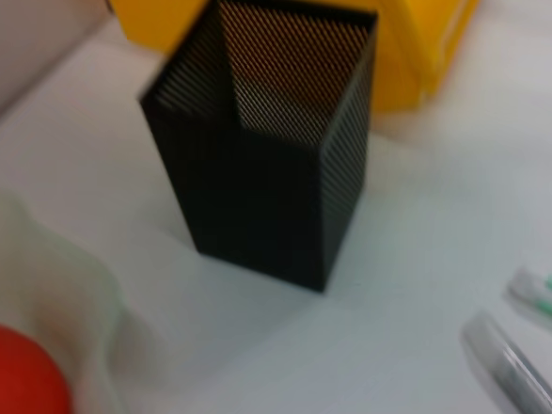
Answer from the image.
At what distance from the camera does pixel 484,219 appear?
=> I'd say 29.8 cm.
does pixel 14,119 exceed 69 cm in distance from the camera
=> no
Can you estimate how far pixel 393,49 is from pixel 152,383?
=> They're about 19.6 cm apart.
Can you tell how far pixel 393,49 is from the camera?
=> Looks like 28.1 cm.
